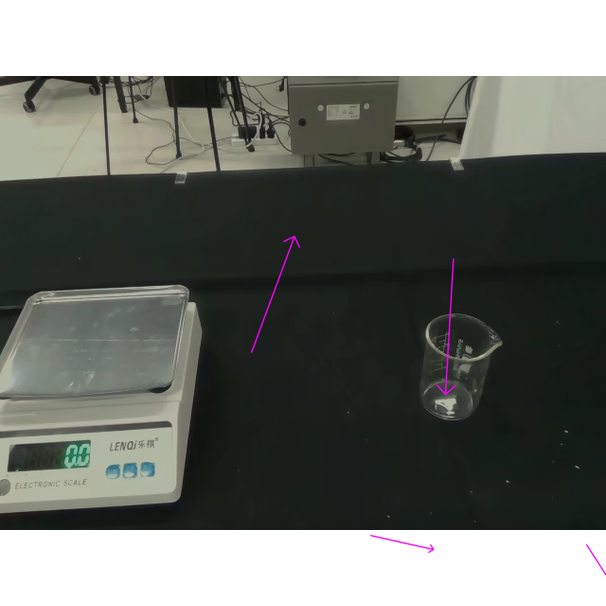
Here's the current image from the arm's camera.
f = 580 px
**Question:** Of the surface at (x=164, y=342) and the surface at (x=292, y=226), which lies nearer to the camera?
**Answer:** The surface at (x=164, y=342).

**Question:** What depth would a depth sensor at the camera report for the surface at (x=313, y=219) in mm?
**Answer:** 913 mm.

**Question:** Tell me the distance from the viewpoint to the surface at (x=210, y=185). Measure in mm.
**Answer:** 999 mm.

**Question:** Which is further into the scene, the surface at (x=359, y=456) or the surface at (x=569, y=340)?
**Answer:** The surface at (x=569, y=340).

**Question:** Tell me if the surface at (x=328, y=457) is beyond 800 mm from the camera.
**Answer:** No.

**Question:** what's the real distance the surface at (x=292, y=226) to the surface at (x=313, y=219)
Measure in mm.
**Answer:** 39 mm.

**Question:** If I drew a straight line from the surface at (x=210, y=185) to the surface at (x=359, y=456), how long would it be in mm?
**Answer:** 591 mm.

